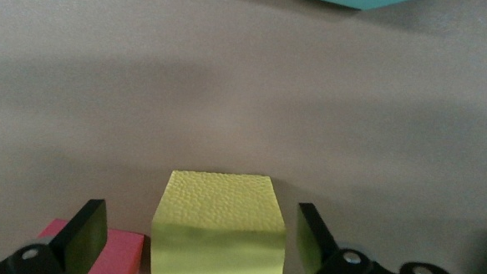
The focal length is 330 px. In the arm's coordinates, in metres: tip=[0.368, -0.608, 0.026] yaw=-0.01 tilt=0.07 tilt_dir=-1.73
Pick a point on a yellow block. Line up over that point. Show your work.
Yellow block: at (217, 232)
Going straight down, the gripper lands at: (202, 218)
Gap right in the image ≈ 0.009 m
Gap up in the image ≈ 0.009 m (as if seen from straight overhead; perspective puts the point's pixel below the landing spot)
Image right, in the arm's axes = (cos(yaw), sin(yaw)) = (cos(-0.01), sin(-0.01)) = (1.000, -0.010)
Image up, in the arm's axes = (-sin(yaw), cos(yaw)) = (0.010, 1.000)
Move = gap right · image right + gap up · image up = 0.009 · (1.000, -0.010) + 0.009 · (0.010, 1.000) = (0.009, 0.009) m
New position = tip + move = (0.368, -0.608) + (0.009, 0.009) = (0.377, -0.599) m
Distance to move = √(0.009² + 0.009²) = 0.013 m
Lined up to begin with (within 0.02 m)? 0.013 < 0.02, so yes
